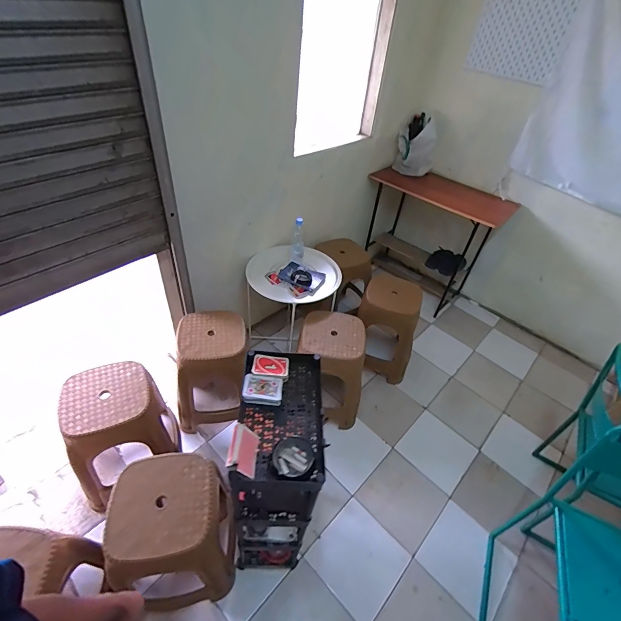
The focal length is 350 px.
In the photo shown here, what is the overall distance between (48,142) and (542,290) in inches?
93.21

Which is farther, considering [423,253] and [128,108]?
[423,253]

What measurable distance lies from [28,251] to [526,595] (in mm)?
1971

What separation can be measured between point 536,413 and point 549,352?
536 millimetres

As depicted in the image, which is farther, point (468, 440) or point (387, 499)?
point (468, 440)

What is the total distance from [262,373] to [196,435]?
930 mm

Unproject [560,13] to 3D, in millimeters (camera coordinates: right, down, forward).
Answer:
(1072, -1271, 1495)

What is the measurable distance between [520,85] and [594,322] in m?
1.317

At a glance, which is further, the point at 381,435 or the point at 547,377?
the point at 547,377

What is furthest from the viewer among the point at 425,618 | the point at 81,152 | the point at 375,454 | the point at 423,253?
the point at 423,253

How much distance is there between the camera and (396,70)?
1.742 meters

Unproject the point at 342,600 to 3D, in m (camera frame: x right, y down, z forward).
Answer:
(0.108, 0.992, 1.195)

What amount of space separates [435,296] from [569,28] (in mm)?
1436

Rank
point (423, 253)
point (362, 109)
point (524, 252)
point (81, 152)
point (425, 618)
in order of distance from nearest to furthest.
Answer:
point (81, 152) < point (425, 618) < point (362, 109) < point (524, 252) < point (423, 253)

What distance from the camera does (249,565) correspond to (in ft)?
4.003

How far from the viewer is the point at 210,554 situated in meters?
0.985

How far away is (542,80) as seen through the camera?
5.391ft

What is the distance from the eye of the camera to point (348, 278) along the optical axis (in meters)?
1.985

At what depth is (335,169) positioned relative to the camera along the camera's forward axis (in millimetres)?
1837

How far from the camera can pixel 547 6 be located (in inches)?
59.53

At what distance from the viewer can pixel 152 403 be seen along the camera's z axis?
1.142m

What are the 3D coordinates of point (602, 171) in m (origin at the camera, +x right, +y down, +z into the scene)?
(1.371, -0.651, 1.638)

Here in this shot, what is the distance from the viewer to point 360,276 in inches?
79.58
